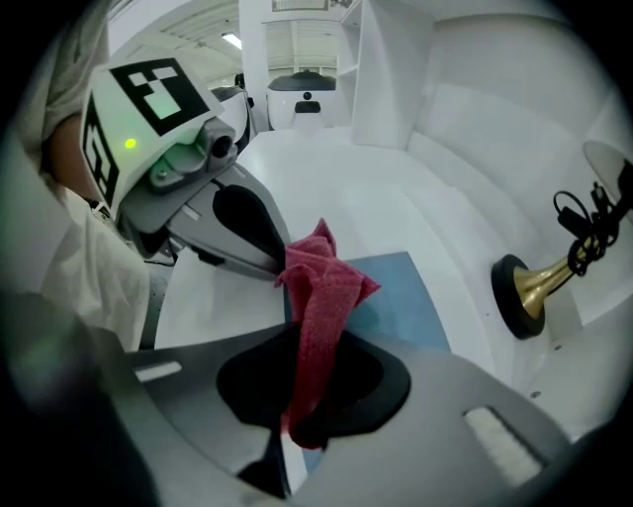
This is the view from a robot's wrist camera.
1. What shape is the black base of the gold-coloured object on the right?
The black base is round, like a disc.
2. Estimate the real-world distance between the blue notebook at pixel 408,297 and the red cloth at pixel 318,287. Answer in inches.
4.2 inches.
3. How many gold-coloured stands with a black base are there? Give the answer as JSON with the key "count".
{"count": 1}
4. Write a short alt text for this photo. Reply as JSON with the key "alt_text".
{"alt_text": "Wide-angle gripper view of a crumpled cloth held above a white surface, with another gripper-like device bearing black-and-white markers nearby."}
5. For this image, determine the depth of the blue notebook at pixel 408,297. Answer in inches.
5.4 inches.
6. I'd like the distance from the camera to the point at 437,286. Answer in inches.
5.8 inches.
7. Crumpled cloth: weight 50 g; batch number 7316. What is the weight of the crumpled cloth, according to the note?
50 g
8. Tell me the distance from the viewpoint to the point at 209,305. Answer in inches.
5.0 inches.
